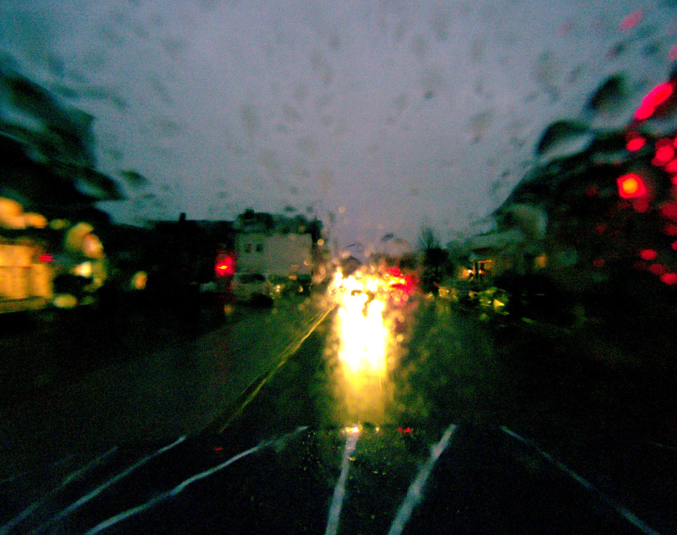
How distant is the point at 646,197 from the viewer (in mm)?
9078

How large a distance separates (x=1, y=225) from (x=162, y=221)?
2501 centimetres

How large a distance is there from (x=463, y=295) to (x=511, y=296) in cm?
654

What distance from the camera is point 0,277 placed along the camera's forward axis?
40.4ft

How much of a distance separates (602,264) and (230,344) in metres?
17.8

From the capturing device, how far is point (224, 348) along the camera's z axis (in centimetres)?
672

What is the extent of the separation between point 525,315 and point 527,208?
40.4ft

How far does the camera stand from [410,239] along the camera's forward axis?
31787 millimetres

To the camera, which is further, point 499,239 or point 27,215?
point 499,239

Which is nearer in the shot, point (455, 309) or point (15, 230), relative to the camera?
point (15, 230)

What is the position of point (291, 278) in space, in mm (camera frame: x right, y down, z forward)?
(-4074, 1004, 25979)

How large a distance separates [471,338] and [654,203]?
777cm

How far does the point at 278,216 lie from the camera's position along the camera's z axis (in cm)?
3487

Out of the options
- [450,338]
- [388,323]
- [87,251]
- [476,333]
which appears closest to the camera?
[450,338]

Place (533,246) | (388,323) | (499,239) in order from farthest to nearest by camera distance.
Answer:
(499,239) > (533,246) > (388,323)

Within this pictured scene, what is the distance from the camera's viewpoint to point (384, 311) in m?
14.1

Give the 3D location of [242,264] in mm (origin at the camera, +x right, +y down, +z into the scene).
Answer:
(-9974, -250, 30953)

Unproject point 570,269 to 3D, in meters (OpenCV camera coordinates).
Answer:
(13.53, 0.12, 15.97)

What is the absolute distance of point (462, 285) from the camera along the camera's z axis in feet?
55.3

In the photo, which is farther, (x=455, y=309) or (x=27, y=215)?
(x=455, y=309)

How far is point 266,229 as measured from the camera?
31.2 m

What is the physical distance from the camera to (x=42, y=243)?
12.1 meters

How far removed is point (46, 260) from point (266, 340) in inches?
421
